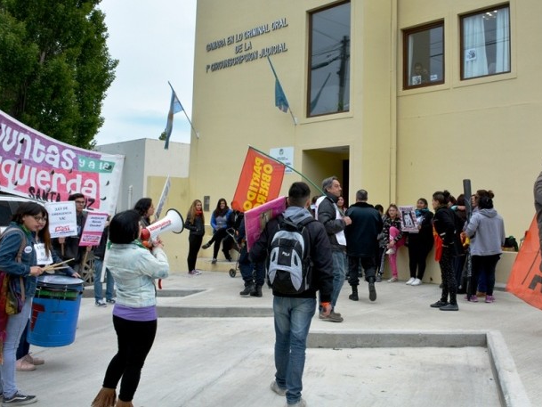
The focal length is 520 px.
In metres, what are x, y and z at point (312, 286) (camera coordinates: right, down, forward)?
(0.35, 0.69, 4.39)

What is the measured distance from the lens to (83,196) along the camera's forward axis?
8.65 metres

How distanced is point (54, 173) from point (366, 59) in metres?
7.41

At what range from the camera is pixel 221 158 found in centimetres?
1573

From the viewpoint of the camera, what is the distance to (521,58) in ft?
35.6

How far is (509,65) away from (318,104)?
4.65 meters

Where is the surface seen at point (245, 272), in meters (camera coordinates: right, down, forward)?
(-0.46, 1.25, 9.60)

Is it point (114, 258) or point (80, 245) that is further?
point (80, 245)

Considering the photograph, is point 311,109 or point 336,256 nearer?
point 336,256

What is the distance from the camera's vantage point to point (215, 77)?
53.0 ft

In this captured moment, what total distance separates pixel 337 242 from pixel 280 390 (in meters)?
2.96

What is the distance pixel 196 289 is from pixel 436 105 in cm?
690

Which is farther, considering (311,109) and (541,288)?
(311,109)

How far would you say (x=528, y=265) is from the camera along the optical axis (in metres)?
6.41

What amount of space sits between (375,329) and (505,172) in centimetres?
618

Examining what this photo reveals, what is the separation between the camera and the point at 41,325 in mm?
5448

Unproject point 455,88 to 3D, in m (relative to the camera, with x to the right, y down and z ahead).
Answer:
(4.23, -2.64, 11.81)

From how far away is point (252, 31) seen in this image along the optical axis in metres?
15.1

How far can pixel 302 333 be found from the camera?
4344 millimetres

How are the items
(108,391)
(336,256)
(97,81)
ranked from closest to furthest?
(108,391), (336,256), (97,81)

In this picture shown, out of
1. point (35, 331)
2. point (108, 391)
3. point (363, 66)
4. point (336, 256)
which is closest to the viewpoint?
point (108, 391)

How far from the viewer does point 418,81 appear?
41.6 feet

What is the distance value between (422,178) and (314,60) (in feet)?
13.8
